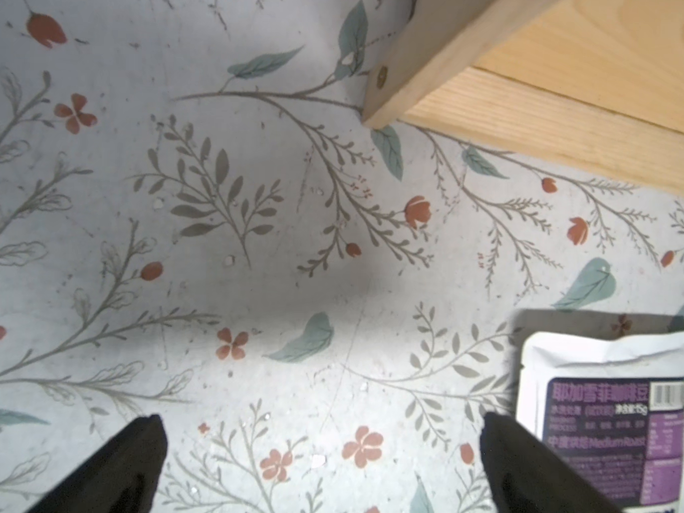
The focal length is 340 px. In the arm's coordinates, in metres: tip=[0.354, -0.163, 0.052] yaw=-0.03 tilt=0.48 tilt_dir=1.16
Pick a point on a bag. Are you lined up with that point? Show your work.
Bag: at (610, 398)
Going straight down, the gripper lands at: (299, 377)
Offset right in the picture ≈ 0.147 m
Offset up in the picture ≈ -0.020 m
Picture right, in the arm's axes = (cos(yaw), sin(yaw)) = (cos(-0.03), sin(-0.03)) = (1.000, -0.030)
Picture up, in the arm's axes = (-sin(yaw), cos(yaw)) = (0.030, 1.000)
Move = offset right × picture right + offset up × picture up = 0.147 × (1.000, -0.030) + (-0.020) × (0.030, 1.000) = (0.146, -0.024) m
New position = tip + move = (0.354, -0.163) + (0.146, -0.024) = (0.500, -0.187) m
Length of the move = √(0.146² + (-0.024)²) = 0.148 m
Lined up (within 0.02 m)? 0.148 ≥ 0.02, so no
